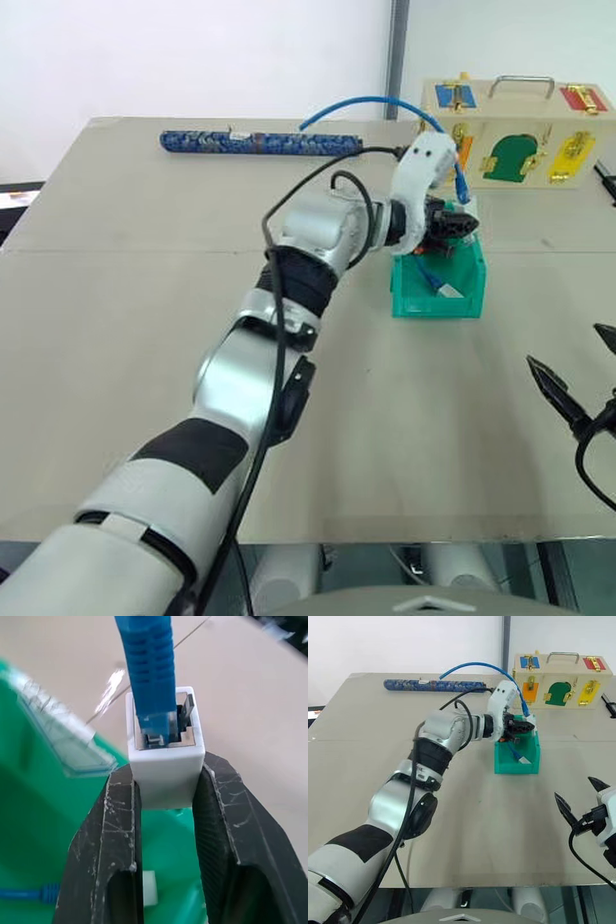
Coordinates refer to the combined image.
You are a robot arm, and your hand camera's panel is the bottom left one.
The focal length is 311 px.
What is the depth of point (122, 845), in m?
0.06
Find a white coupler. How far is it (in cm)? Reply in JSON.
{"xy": [166, 770], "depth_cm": 8.0}
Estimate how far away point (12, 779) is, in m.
0.20
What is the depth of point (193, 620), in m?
0.46
